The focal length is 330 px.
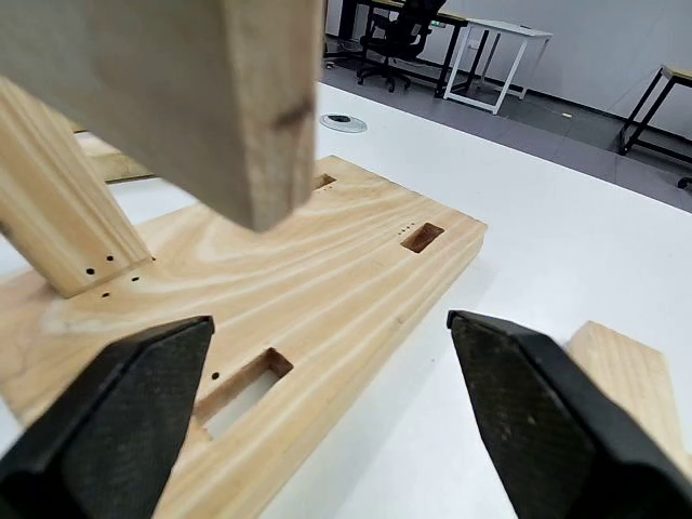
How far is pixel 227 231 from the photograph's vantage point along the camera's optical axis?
212 mm

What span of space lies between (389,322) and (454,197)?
239mm

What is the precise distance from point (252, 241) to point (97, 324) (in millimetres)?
91

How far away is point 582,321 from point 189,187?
270 mm

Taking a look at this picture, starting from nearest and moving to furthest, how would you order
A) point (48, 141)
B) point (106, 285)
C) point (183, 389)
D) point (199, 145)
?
point (199, 145), point (183, 389), point (48, 141), point (106, 285)

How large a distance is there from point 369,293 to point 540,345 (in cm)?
12.1

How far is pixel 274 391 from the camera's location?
5.42 inches

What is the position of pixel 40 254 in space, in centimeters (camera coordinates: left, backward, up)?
(13.4, -14.6, 1.5)

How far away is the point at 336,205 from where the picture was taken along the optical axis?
0.25 metres

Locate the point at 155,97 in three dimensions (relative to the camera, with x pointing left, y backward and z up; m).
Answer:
(0.029, -0.051, 0.030)

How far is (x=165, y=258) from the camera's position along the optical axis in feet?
0.61

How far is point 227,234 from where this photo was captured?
210mm

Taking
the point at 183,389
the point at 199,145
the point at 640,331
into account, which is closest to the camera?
the point at 199,145

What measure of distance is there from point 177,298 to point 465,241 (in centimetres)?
19.2

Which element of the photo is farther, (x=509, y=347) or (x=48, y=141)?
(x=48, y=141)

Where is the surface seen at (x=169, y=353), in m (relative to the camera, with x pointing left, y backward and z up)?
(0.039, -0.076, -0.015)

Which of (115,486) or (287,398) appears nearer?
(115,486)

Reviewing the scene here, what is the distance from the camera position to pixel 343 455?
0.477 ft

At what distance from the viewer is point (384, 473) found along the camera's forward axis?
0.14 meters

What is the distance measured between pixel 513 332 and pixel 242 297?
13.4 cm

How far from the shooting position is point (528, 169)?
0.43m

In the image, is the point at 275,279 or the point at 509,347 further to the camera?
the point at 275,279

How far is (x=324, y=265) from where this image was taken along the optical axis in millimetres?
199
